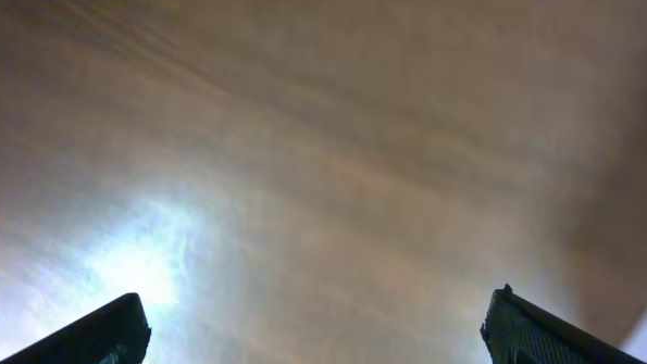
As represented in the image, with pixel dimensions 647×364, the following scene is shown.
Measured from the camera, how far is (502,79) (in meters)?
0.212

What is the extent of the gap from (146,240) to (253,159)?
0.122m

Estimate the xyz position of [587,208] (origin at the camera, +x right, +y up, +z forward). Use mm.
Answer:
(157, -16, 209)

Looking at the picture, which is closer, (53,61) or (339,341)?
(339,341)

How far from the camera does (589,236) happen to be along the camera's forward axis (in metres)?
0.211

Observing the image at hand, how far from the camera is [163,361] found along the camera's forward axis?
1.000 ft

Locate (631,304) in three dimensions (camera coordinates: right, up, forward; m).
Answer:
(0.185, -0.074, 0.210)

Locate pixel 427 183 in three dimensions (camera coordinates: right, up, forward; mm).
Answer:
(68, -1, 230)

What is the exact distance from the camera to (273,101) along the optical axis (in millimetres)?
248

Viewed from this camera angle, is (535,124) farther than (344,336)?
No

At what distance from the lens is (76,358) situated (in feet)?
0.222

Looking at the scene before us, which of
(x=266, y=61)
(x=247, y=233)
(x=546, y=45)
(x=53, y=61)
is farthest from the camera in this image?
(x=53, y=61)

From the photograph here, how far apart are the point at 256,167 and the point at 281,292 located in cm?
9.7

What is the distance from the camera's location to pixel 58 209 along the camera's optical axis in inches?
12.21

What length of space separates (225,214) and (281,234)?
47 mm

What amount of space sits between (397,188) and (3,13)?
0.357 m

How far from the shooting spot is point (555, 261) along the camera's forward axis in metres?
0.218

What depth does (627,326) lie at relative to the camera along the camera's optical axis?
0.212 meters

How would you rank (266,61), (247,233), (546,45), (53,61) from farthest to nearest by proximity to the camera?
(53,61) → (247,233) → (266,61) → (546,45)

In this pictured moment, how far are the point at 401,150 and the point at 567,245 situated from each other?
116 mm

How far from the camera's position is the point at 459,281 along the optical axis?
0.766ft

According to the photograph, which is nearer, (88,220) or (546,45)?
(546,45)

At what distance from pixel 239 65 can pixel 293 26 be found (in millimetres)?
47
